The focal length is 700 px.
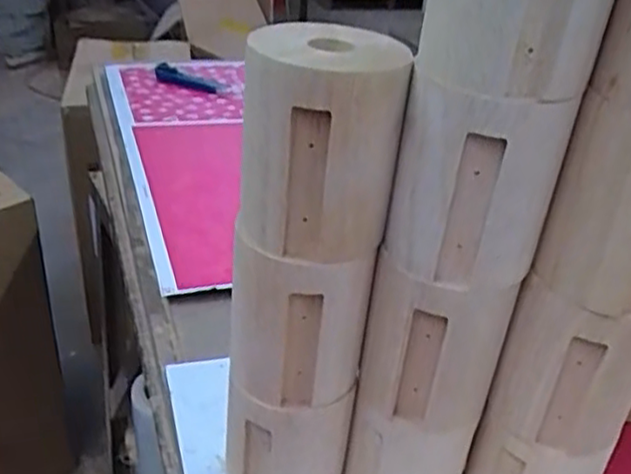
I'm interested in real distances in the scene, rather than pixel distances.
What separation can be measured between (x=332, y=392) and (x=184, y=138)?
676 mm

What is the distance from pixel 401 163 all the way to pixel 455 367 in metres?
0.116

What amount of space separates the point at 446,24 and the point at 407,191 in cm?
8.1

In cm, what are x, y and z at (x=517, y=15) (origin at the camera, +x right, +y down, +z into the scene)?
(8.4, -9.2, 29.1)

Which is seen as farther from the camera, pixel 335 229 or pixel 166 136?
pixel 166 136

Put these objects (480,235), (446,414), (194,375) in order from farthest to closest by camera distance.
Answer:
(194,375) > (446,414) > (480,235)

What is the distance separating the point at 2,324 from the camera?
1039mm

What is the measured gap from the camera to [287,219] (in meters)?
0.352

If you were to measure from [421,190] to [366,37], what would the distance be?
8.9 cm

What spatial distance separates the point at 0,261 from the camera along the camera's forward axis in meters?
1.025

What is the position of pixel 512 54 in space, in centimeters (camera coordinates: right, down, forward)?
(8.4, -7.8, 29.8)

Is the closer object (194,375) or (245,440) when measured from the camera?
(245,440)

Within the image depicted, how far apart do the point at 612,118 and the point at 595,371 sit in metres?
0.136

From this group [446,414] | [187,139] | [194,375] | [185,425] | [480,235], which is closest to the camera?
[480,235]

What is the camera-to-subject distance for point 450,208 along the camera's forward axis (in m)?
0.338

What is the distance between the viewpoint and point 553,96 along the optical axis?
1.009 feet

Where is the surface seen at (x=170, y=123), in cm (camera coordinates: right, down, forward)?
(-23.3, -18.2, 112.1)

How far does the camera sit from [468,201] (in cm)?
33.5

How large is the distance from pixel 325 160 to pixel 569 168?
0.391 feet

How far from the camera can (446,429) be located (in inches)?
15.87

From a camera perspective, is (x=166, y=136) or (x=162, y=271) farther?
(x=166, y=136)

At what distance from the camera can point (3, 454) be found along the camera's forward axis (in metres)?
1.120

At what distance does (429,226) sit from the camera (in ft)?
1.130
